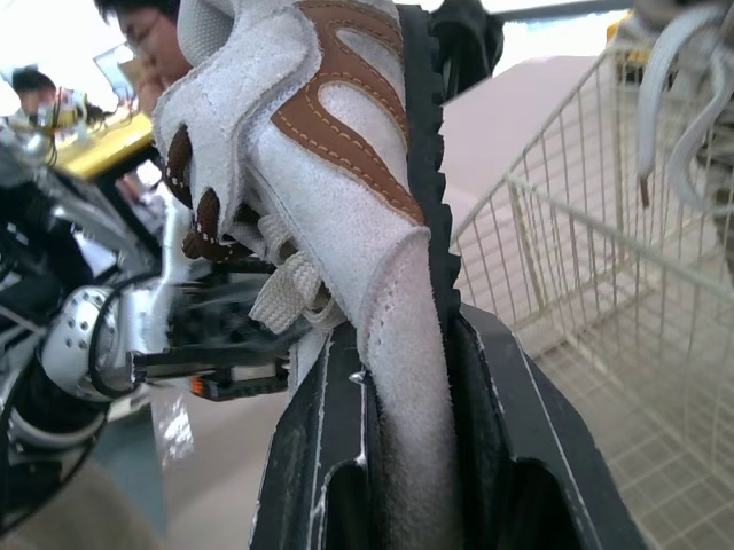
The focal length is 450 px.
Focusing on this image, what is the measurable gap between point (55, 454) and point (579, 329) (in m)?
0.393

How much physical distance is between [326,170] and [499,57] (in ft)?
3.124

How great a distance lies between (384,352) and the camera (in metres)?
0.068

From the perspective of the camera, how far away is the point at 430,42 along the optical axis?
0.107 metres

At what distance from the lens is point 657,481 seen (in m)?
0.242

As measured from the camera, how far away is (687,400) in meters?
0.265

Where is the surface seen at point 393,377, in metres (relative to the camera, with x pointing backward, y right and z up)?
(-0.066, 0.004, -0.015)

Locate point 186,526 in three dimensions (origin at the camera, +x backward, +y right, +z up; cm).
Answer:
(-31.5, -12.7, -17.7)

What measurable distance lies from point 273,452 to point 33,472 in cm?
36.4

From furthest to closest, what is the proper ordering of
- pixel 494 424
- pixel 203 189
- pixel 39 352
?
pixel 39 352 > pixel 203 189 > pixel 494 424

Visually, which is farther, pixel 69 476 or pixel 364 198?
pixel 69 476

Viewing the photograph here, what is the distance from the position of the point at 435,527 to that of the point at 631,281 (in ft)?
1.115

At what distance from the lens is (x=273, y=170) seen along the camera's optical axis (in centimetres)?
8.2

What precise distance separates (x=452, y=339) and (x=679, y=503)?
0.792 feet

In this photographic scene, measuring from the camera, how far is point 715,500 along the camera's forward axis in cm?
22.6

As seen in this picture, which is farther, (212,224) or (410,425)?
(212,224)

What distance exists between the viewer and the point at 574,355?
0.316m

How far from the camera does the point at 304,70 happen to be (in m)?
0.090

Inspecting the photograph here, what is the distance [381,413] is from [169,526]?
1.089ft

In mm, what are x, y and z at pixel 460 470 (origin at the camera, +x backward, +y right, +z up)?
(-66, 14, -29)

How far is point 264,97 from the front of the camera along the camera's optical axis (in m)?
0.086

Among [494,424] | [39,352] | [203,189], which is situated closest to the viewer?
[494,424]

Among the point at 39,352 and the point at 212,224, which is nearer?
the point at 212,224
